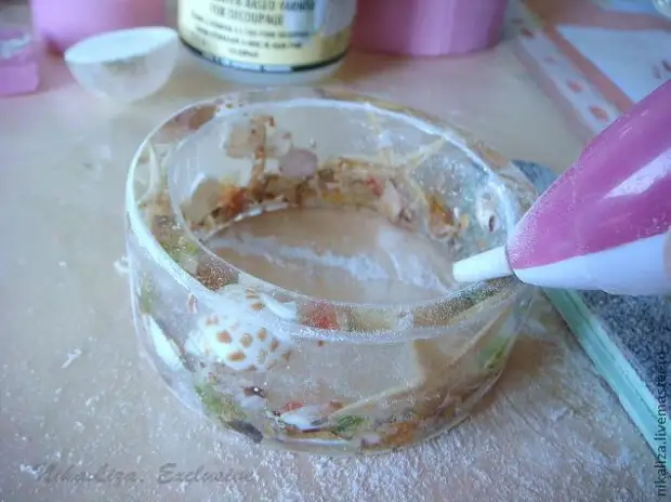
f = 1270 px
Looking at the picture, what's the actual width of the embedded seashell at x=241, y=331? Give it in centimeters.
approximately 1.9 cm

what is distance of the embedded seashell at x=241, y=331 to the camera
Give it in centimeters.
approximately 22.6 cm

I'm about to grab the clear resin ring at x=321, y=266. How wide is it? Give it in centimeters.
approximately 8.2 cm

